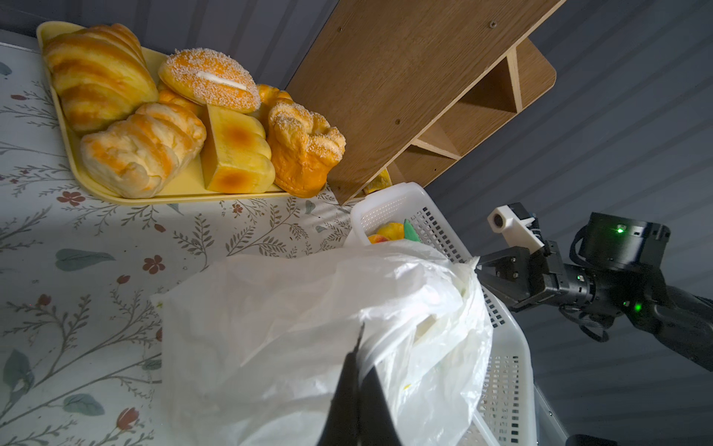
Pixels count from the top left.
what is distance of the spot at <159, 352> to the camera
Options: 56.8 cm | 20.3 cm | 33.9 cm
20.3 cm
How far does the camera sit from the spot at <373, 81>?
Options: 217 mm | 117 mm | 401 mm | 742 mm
401 mm
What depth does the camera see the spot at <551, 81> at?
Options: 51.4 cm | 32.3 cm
51.4 cm
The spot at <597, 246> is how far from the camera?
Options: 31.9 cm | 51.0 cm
31.9 cm
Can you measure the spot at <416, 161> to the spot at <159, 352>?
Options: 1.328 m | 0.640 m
0.640 m
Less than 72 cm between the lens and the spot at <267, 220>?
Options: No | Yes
Yes
